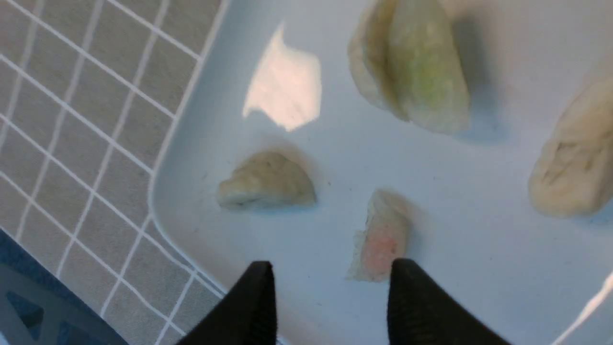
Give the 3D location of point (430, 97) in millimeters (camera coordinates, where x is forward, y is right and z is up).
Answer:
(192, 51, 36)

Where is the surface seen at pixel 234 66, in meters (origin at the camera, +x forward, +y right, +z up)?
(0.245, -0.045, 0.064)

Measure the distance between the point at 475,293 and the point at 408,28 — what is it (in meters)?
0.130

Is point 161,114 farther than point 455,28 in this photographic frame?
Yes

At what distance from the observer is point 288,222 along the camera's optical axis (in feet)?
0.810

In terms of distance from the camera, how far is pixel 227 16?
229mm

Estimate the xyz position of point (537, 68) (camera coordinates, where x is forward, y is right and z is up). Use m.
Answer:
(0.191, 0.097, 0.049)

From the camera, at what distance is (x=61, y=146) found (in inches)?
12.21

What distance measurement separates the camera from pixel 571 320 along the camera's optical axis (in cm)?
20.1

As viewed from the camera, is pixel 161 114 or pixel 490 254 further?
pixel 161 114

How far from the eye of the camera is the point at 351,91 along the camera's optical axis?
224mm

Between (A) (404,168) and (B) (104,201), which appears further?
(B) (104,201)

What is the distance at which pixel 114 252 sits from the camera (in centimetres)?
30.4

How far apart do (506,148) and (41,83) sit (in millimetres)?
307

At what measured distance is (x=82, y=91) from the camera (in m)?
0.297

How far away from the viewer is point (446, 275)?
0.220m

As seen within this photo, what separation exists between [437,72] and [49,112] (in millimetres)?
271

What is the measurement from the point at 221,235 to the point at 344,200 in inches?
3.13

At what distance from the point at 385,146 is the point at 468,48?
5.9cm

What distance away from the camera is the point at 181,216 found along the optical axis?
261 mm

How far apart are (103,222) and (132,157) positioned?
5.4cm
